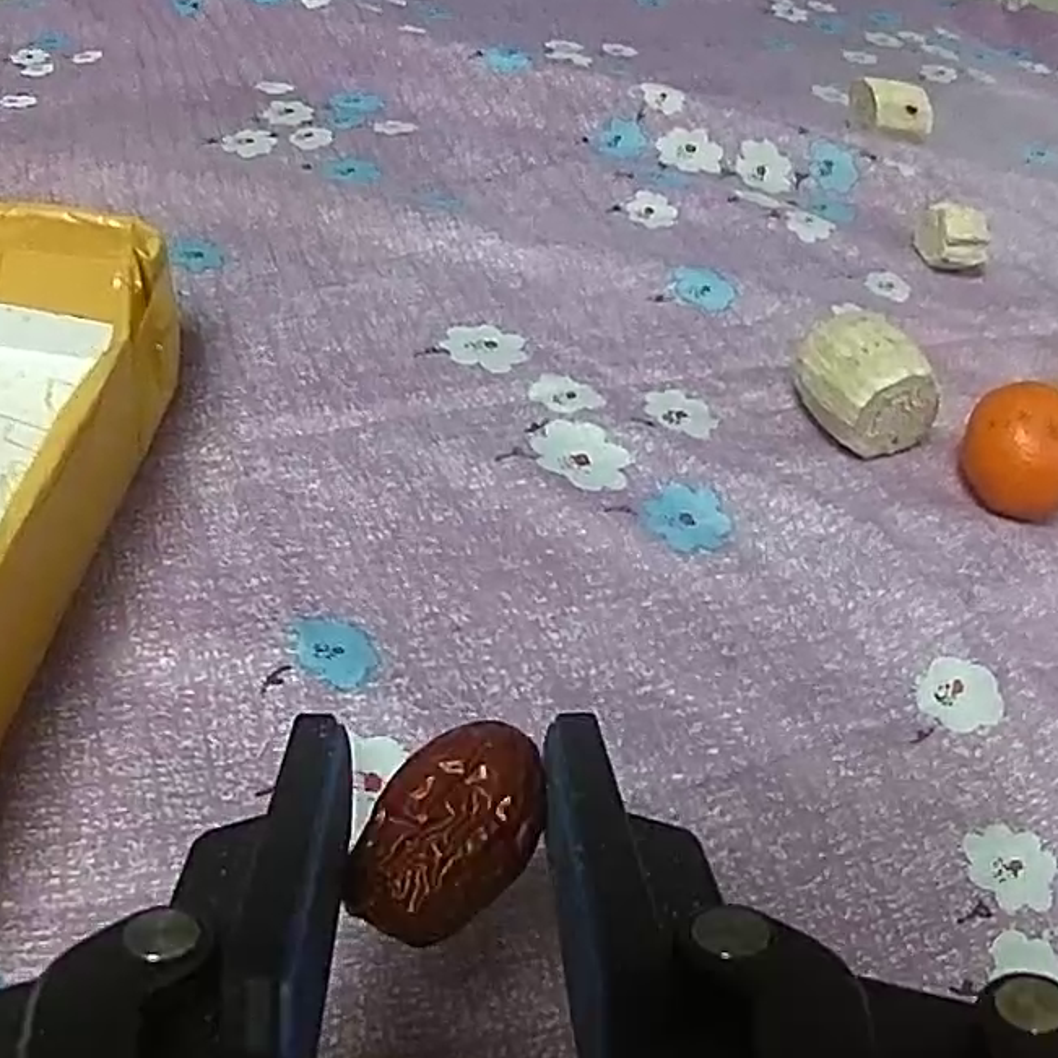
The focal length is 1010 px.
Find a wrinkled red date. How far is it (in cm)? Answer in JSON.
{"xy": [459, 818], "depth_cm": 10.7}
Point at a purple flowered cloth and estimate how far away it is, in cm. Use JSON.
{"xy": [504, 223], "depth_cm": 31.4}
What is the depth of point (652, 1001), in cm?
7.4
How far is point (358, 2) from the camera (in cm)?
48.9
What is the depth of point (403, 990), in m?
0.14
